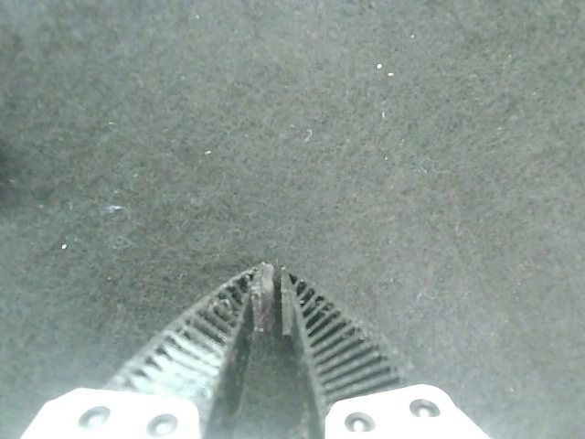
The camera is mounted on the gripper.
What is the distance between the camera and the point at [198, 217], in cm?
13.8 centimetres.
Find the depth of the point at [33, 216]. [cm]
14.1 centimetres.
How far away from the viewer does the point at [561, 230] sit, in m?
0.126 metres.
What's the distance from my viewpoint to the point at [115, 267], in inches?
5.5 inches.
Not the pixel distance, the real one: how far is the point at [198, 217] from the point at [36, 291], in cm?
6.2 centimetres.
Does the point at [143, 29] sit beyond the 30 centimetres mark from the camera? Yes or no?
No.
